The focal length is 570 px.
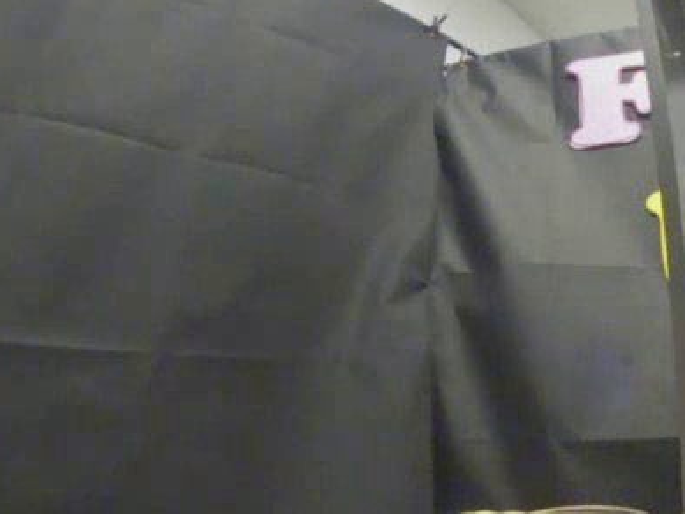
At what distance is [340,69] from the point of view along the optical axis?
1.317 m

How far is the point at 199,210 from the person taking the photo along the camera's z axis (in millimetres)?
1035

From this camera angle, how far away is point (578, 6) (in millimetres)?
2807

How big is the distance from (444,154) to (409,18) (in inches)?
21.46

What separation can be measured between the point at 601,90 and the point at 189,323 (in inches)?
42.92

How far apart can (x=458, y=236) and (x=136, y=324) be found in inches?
28.13

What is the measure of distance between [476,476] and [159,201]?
871 mm

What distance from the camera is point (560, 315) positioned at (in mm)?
1027

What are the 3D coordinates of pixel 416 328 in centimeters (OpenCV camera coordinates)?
(15.7, 17.2, 119.2)

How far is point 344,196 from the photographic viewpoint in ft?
3.995

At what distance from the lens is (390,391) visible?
3.619 ft

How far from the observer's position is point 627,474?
33.47 inches

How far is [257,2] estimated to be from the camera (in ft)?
4.016

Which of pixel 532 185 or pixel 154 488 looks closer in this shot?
pixel 154 488

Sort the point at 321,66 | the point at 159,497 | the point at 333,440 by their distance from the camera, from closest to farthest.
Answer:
the point at 159,497
the point at 333,440
the point at 321,66

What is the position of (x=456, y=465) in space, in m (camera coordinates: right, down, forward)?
(0.220, 0.496, 1.099)

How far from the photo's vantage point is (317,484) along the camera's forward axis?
0.989 metres

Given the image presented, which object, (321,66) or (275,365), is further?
(321,66)

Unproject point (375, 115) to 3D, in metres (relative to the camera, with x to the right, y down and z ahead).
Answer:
(0.057, -0.381, 1.333)

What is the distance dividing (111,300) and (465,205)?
0.781 meters

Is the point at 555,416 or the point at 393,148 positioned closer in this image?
the point at 555,416

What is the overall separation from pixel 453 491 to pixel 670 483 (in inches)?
18.49

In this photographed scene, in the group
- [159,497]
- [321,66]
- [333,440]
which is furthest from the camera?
[321,66]
